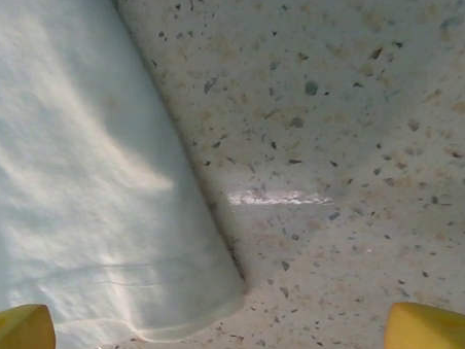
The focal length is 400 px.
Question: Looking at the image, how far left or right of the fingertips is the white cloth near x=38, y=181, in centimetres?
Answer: 6.7 cm left

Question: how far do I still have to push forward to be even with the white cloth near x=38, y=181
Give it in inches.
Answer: 2.6 in

